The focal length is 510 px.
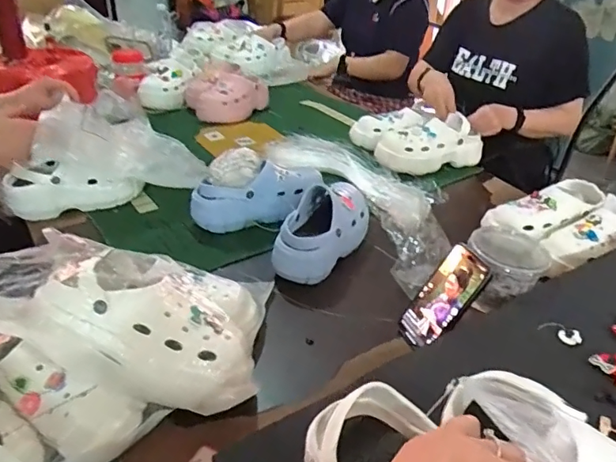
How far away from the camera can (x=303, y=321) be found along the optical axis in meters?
0.768

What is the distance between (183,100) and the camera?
56.73 inches

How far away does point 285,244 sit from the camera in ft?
2.773

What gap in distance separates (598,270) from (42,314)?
73.9cm

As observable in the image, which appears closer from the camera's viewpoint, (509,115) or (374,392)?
(374,392)

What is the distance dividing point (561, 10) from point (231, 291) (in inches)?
43.05

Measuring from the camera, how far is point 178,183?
3.447 feet

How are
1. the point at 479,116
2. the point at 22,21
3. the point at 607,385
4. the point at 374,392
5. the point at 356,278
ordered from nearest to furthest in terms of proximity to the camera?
the point at 374,392
the point at 607,385
the point at 356,278
the point at 479,116
the point at 22,21

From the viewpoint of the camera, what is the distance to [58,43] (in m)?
1.388

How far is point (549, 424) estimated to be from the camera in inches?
14.05

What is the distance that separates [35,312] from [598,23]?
164.8 centimetres

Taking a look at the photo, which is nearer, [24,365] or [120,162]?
[24,365]

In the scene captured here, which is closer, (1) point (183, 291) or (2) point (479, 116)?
(1) point (183, 291)

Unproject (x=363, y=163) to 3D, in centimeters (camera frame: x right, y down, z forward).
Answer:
(12.9, -15.7, 118.6)

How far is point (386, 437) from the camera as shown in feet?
1.399

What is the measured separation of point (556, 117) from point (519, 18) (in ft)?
0.873

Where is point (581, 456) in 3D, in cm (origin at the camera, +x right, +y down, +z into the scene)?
(18.3, 15.1, 33.6)

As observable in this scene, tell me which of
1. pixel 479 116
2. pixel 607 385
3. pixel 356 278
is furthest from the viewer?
pixel 479 116

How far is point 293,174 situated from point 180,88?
0.619 metres

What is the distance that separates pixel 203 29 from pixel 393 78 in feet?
2.342

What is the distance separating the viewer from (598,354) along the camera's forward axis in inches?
23.45

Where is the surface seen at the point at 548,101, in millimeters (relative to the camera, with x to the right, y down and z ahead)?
(618, -332, 1297)

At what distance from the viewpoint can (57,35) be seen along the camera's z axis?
138.7 centimetres
